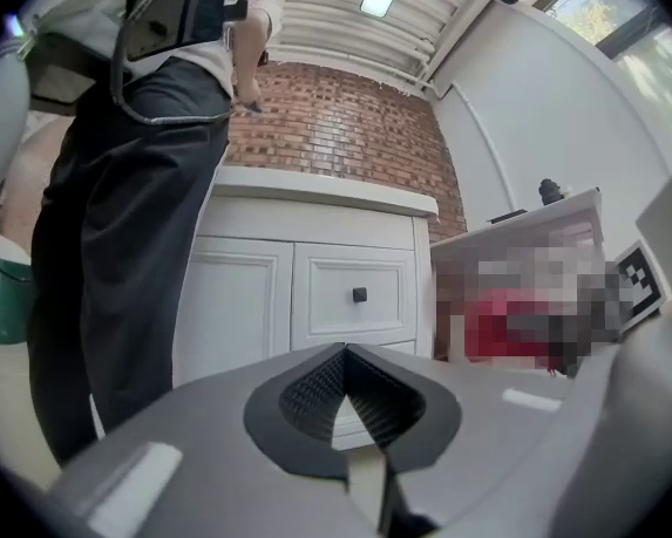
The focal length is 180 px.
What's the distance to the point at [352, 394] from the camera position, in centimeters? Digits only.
9.8
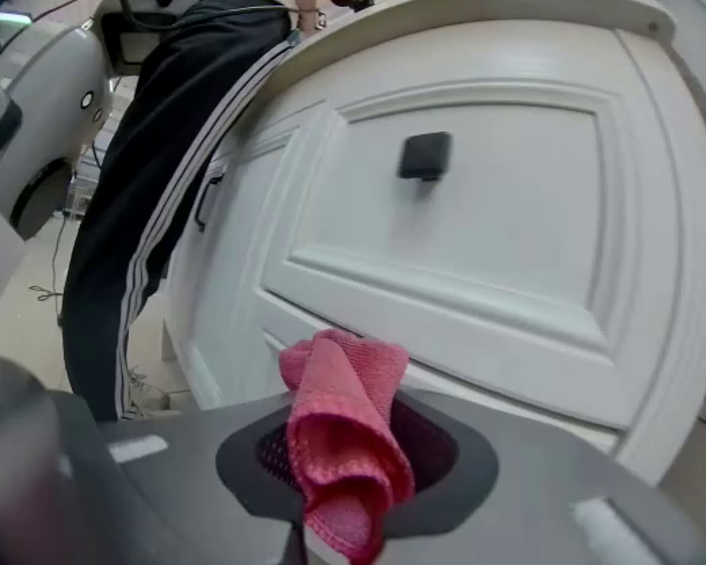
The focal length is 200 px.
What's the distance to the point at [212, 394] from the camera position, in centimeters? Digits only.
25.9
